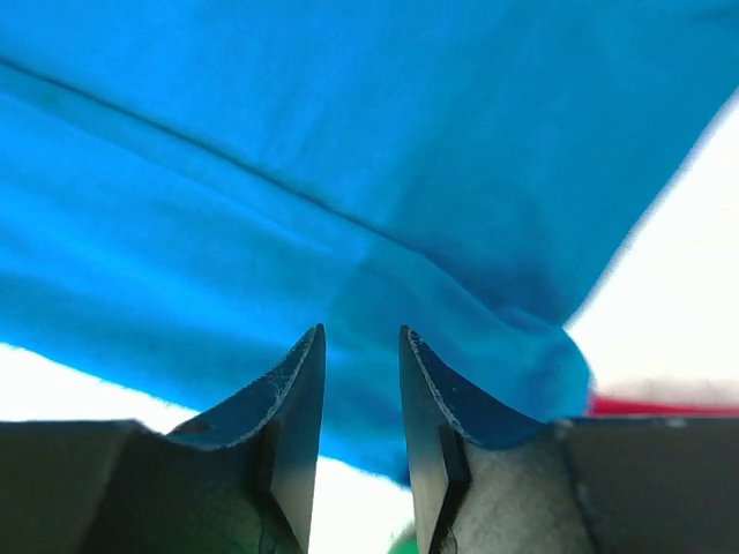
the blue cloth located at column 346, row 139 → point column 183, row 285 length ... 8 cm
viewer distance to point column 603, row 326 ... 19 cm
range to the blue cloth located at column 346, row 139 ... 15 cm
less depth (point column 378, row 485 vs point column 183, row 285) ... point column 183, row 285
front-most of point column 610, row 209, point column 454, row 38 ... point column 454, row 38
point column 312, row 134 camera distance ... 14 cm
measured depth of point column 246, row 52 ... 13 cm
